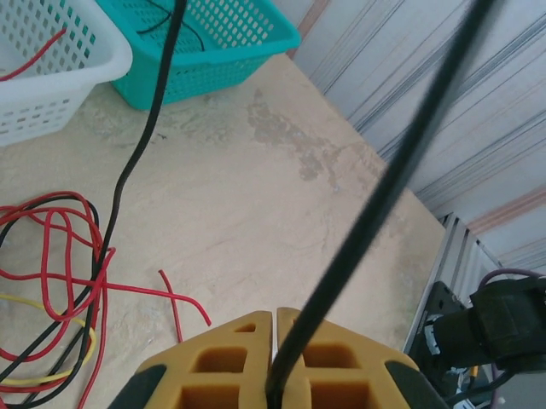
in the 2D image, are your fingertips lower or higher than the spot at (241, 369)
higher
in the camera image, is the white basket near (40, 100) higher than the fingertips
yes
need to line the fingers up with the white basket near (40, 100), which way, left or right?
left
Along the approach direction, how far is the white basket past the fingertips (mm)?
147 mm
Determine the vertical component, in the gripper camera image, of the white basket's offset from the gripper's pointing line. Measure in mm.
up 38 mm
